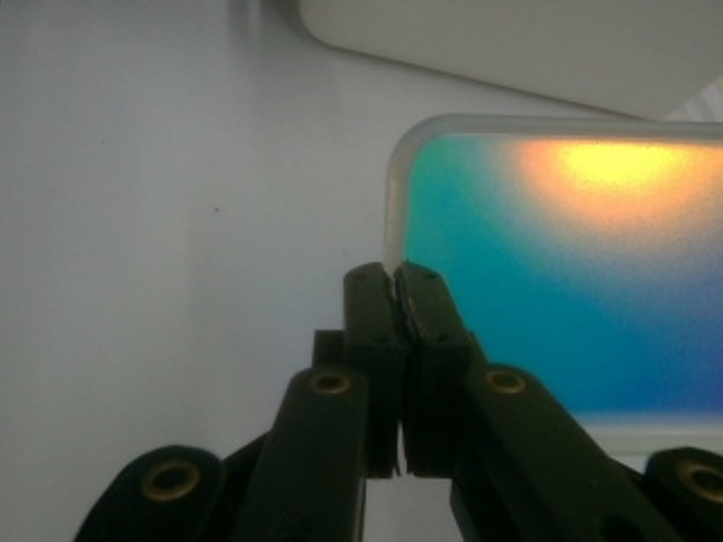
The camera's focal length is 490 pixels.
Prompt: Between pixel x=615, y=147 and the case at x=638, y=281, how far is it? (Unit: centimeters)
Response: 3.9 centimeters

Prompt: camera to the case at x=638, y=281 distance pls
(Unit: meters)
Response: 0.126 meters

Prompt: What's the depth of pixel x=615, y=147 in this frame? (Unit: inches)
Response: 4.1 inches

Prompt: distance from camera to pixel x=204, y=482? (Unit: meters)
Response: 0.055 meters

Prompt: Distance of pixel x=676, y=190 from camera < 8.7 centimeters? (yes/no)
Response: No

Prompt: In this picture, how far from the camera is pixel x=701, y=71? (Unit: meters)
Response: 0.294 meters

